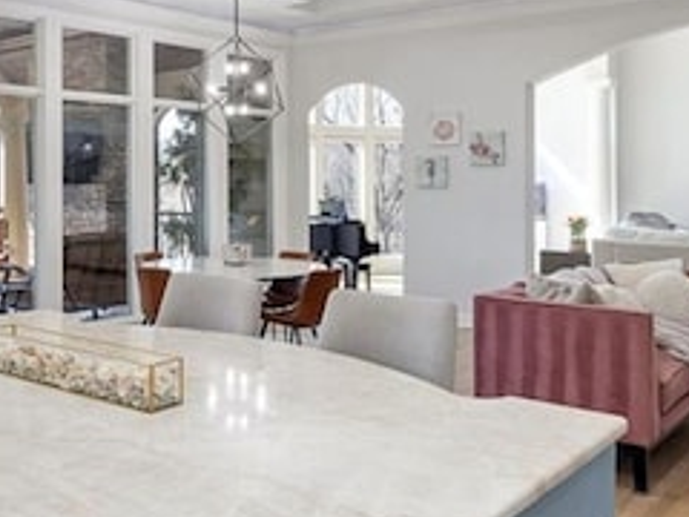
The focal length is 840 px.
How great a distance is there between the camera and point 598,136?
11.4 m

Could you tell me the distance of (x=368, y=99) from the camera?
11.1 m

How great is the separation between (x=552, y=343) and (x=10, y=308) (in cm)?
421

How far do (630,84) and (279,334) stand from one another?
243 inches

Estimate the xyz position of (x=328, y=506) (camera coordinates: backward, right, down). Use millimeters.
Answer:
(-1302, -34, 362)

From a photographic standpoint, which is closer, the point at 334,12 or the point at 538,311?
the point at 538,311

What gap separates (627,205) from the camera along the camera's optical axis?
11147mm

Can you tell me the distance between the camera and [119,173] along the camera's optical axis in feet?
22.7

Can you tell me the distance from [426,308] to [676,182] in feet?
29.6

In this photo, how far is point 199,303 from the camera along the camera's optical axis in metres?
2.97

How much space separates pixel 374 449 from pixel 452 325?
37.4 inches

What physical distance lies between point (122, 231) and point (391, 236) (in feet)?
17.7

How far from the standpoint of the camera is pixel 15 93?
594 centimetres

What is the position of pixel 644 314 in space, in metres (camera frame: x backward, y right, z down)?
(-4.00, 1.24, 0.22)

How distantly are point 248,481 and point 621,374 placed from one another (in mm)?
2951

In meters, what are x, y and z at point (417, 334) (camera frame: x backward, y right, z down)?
(-2.50, 0.18, 0.21)

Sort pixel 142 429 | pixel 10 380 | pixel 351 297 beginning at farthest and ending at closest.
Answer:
pixel 351 297, pixel 10 380, pixel 142 429

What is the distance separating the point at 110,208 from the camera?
6.90m

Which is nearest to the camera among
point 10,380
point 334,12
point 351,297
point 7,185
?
point 10,380

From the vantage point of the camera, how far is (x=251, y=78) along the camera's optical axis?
6.17 metres

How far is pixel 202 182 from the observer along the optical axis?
7.92 meters

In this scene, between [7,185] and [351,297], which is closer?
[351,297]

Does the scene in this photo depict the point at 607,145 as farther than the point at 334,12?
Yes
